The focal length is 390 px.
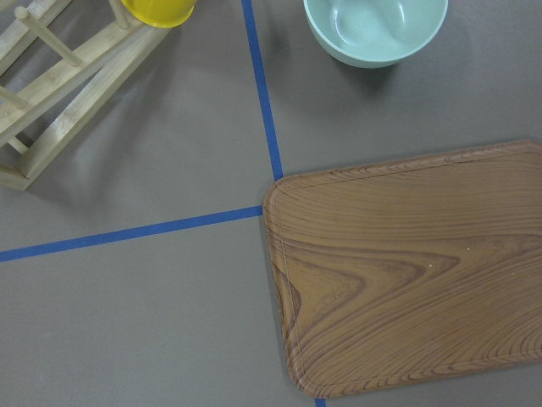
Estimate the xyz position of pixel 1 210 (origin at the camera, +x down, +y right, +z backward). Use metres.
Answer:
(0.005, -0.274, -0.397)

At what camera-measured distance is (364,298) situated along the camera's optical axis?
38.1cm

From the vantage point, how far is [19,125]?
0.32 metres

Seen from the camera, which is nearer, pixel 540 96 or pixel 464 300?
pixel 464 300

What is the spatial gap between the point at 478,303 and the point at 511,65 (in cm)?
25.0

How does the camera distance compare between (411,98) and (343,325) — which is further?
(411,98)

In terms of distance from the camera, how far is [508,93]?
0.41 metres

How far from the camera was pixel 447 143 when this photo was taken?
40.6cm

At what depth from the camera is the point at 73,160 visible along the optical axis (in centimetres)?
40.2

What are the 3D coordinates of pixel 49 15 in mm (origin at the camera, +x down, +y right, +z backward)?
(-197, -230, -406)

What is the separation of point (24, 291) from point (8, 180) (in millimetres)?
112

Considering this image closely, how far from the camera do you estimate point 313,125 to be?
408 millimetres

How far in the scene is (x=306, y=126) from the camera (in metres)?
0.41

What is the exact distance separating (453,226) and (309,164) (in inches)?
6.10

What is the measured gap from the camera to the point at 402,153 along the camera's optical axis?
1.329 feet

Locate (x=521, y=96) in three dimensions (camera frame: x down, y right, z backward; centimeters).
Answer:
(-11.5, 26.1, -41.0)

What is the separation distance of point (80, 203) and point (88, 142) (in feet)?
0.20

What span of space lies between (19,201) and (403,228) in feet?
1.27

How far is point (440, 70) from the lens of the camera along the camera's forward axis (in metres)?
0.41

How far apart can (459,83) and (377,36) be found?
9.9 cm
